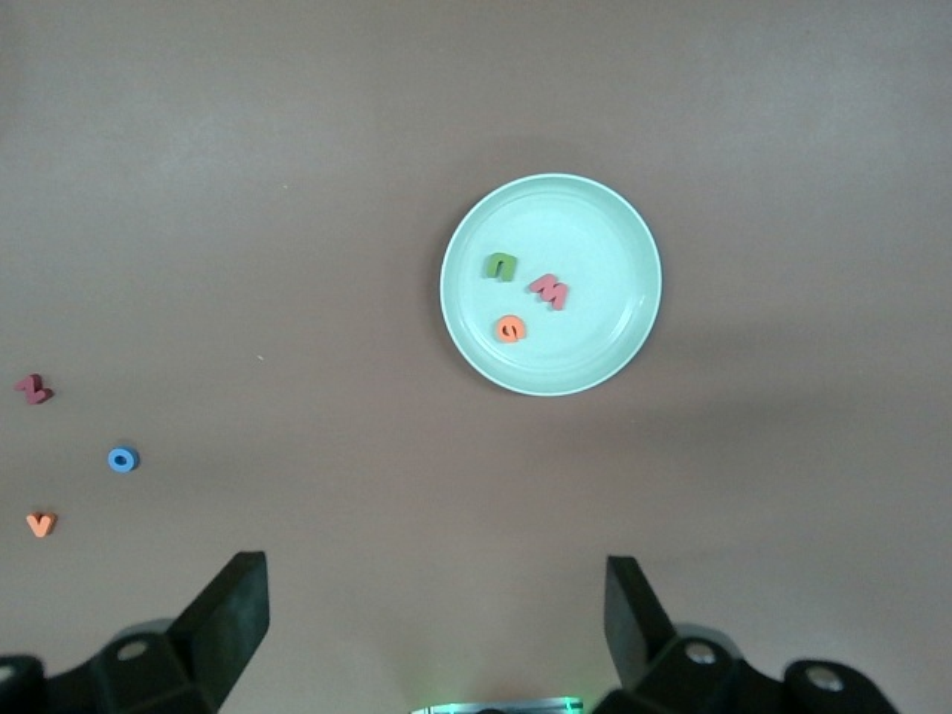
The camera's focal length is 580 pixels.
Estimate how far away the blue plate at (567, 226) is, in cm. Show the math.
Actual span ≈ 19.8 cm
Edges: (551, 174), (551, 394)
Span in the image = 394 − 174 = 220 px
Distance = focal length × actual span ÷ span in the image = 580 × 19.8 ÷ 220 = 52.2 cm
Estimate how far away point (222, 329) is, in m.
0.539
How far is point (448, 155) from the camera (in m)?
0.508
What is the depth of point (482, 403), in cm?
56.4
